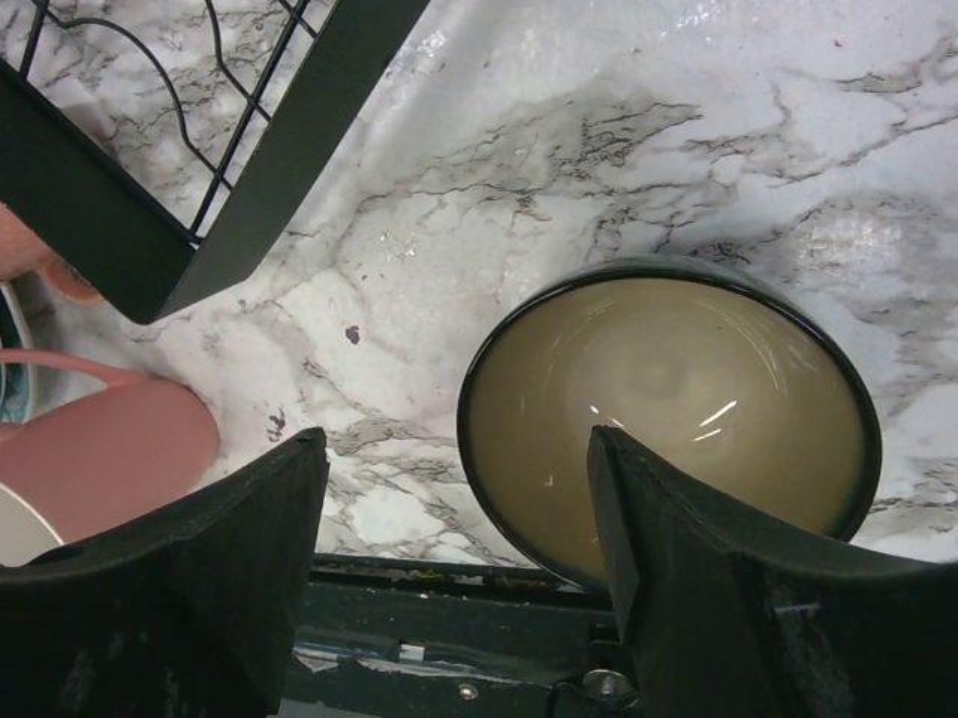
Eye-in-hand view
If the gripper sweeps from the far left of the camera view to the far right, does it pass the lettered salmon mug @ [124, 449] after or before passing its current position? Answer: before
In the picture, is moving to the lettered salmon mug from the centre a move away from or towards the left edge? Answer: towards
